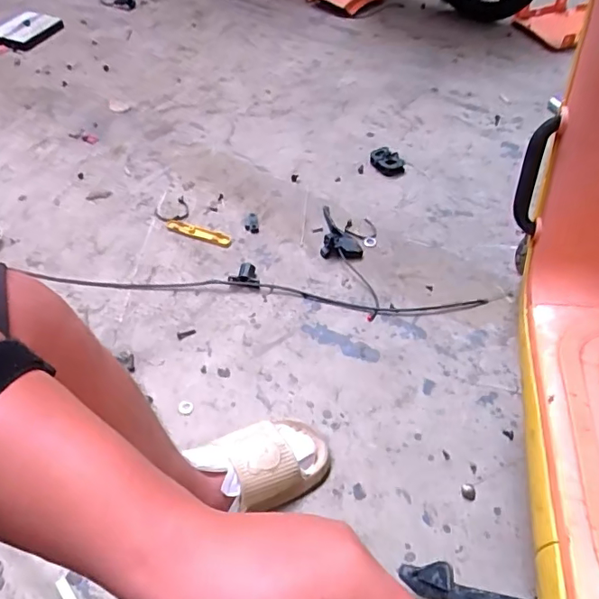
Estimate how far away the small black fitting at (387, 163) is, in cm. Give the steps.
Edges: (370, 162), (405, 162)
True size ≈ 8.1 cm
Size in the image = 405 − 370 = 35 px
Focal length ≈ 520 px
Depth = focal length × true size ÷ size in the image = 520 × 8.1 ÷ 35 = 120.3 cm
